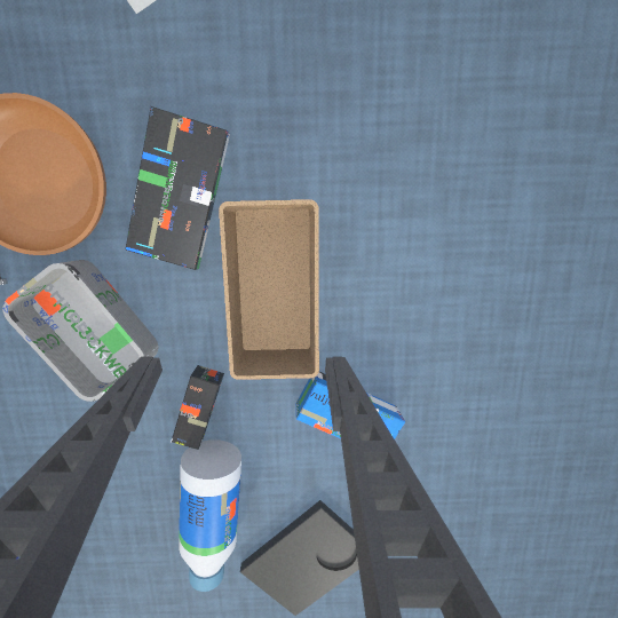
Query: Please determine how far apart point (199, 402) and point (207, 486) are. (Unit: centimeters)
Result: 6.1 centimetres.
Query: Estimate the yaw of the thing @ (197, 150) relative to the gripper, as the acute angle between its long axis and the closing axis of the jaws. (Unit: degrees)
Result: 74°.
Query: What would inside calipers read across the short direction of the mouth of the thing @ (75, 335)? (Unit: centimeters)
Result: 5.6 centimetres.
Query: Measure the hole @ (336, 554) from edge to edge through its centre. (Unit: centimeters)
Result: 3.7 centimetres.
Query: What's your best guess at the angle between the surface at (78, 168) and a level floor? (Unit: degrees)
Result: 0°.
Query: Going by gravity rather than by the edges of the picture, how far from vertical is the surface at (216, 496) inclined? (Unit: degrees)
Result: 67°.
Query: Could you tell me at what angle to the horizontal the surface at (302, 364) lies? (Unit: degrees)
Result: 90°.
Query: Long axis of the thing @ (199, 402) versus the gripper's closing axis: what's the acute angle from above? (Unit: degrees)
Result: 71°.
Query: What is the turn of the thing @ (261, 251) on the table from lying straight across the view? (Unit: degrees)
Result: 90°.
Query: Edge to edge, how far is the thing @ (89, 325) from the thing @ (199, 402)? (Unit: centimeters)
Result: 3.4 centimetres.
